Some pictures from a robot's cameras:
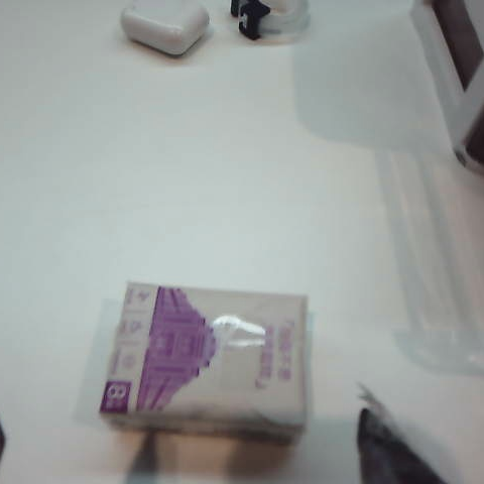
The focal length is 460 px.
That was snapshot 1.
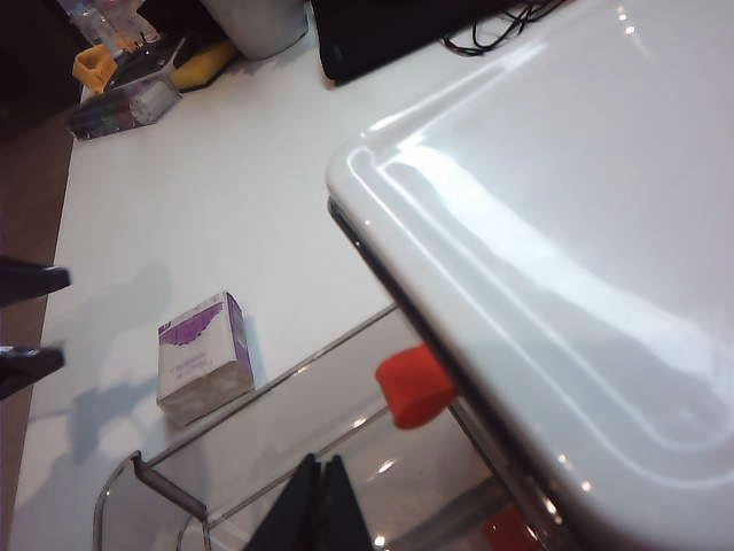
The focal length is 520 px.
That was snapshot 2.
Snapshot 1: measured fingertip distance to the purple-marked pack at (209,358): 76 mm
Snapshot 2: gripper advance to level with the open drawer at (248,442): 140 mm
